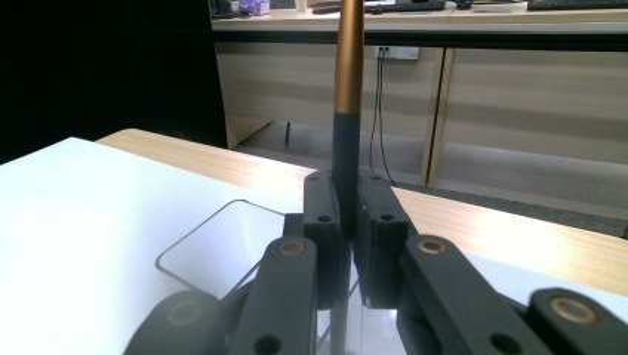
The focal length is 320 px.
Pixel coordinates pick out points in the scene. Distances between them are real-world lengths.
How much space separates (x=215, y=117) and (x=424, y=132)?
3.020 feet

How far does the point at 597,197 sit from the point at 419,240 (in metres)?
1.74

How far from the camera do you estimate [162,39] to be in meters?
1.34

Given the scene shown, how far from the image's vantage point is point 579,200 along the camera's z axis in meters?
1.35

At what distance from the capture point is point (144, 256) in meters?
0.30

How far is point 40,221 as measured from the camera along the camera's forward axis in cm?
36.0

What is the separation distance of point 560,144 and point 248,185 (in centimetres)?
126.5

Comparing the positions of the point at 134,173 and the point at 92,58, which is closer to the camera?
the point at 134,173

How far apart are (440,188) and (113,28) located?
1.62 meters

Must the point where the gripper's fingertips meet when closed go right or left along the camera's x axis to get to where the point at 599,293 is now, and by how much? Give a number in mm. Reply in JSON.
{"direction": "right", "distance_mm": 199}

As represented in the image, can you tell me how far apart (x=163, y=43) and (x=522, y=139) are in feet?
4.94

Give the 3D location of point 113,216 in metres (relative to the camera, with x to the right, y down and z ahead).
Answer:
(-0.225, 0.045, 0.359)

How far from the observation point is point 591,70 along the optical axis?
103.6cm

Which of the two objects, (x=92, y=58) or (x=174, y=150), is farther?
(x=92, y=58)

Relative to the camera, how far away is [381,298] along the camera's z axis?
3.19 inches

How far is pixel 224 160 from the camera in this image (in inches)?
19.62

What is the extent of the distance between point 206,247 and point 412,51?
1.27 m

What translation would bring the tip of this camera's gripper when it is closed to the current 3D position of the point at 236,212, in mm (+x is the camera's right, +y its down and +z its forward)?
(-54, 14, 77)

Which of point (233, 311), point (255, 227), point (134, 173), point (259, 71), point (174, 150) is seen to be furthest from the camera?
point (259, 71)

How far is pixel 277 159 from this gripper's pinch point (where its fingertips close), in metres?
1.80

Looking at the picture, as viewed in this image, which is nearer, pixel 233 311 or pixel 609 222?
pixel 233 311

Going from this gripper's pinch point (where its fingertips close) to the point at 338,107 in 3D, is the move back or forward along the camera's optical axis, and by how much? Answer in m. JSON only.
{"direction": "back", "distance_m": 0.020}

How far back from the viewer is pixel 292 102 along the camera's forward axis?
1.65 m

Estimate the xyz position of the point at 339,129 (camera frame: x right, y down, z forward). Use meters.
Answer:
(0.008, -0.014, 0.093)

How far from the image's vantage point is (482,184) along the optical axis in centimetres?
150.3

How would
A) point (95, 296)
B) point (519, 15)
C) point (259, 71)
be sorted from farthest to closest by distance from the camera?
point (259, 71) > point (519, 15) > point (95, 296)

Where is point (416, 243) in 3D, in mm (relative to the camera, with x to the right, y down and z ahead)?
(23, 15, 71)
